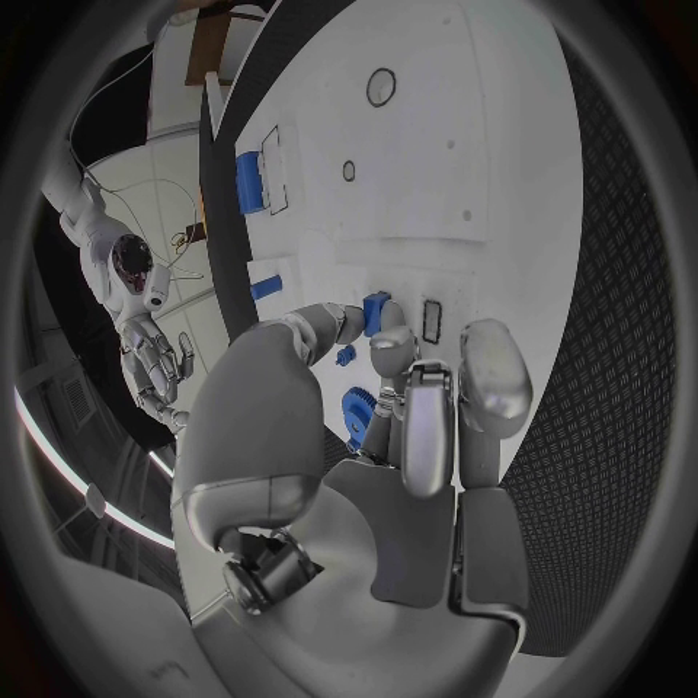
(1) Give the 3D distance separating the board at pixel column 466, row 146 and the point at column 390, row 183. [inches] Leave out the unit. If it isn't there, say NOT_FOUND.
Solution: 1.9
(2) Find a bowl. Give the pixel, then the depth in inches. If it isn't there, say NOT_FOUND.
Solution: NOT_FOUND
(3) Would you say the point at column 304, row 278 lies more than 11 inches from where the camera is? (Y/N)
Solution: N.
